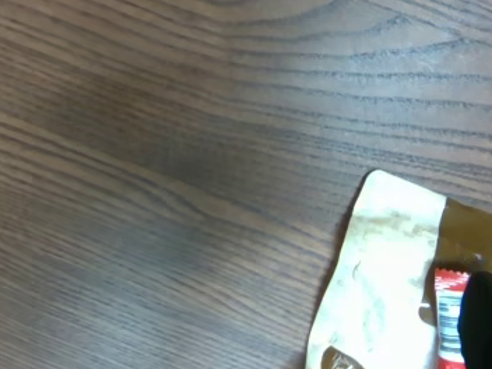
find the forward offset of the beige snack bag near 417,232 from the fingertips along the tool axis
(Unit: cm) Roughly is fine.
12 cm
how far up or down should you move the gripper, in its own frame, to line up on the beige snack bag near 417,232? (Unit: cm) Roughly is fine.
down 8 cm
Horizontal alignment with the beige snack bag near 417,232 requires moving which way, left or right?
right
